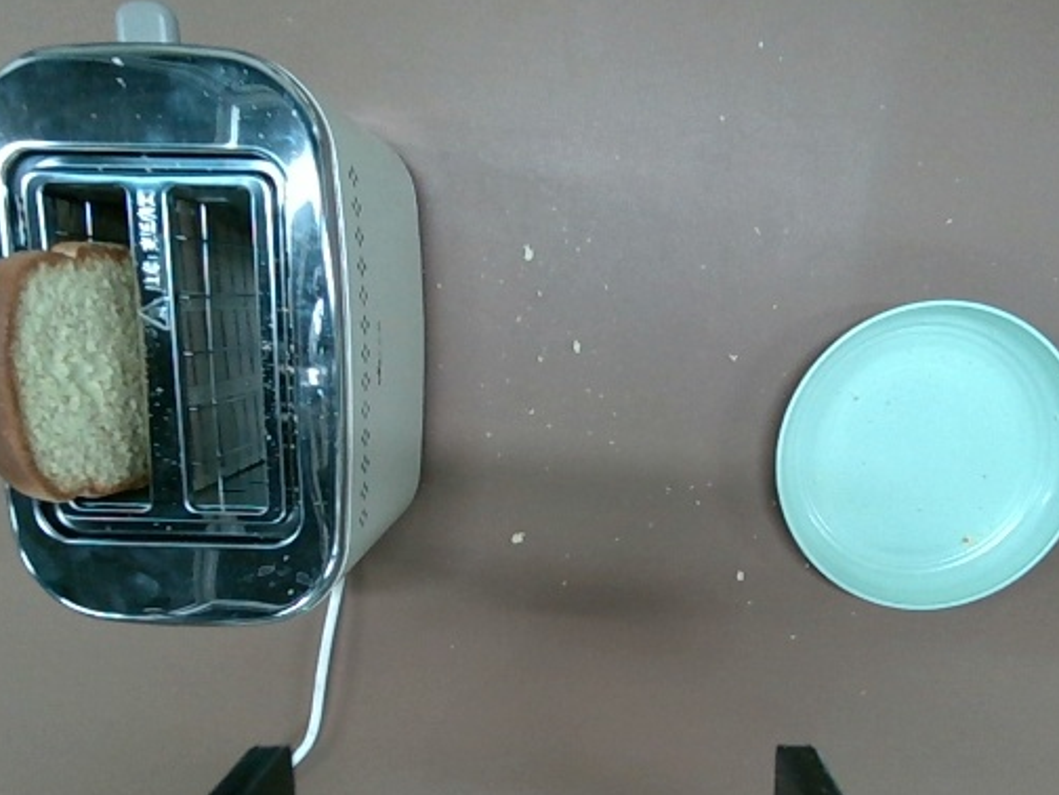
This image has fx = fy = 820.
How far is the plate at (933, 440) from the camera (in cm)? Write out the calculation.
Actual span ≈ 19.9 cm
Edges: (932, 301), (932, 608)
Apparent span = 608 - 301 = 307 px
Depth = focal length · actual span / apparent span = 820 · 19.9 / 307 = 53.2 cm
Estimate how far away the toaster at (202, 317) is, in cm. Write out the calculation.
Actual span ≈ 24.0 cm
Edges: (185, 46), (222, 621)
Apparent span = √((222 - 185)² + (621 - 46)²) = 576 px
Depth = focal length · actual span / apparent span = 820 · 24.0 / 576 = 34.2 cm
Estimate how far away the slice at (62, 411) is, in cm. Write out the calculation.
Actual span ≈ 9.9 cm
Edges: (46, 251), (71, 500)
Apparent span = √((71 - 46)² + (500 - 251)²) = 250 px
Depth = focal length · actual span / apparent span = 820 · 9.9 / 250 = 32.5 cm
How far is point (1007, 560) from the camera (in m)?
0.528
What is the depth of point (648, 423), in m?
0.527
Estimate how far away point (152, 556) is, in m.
0.356
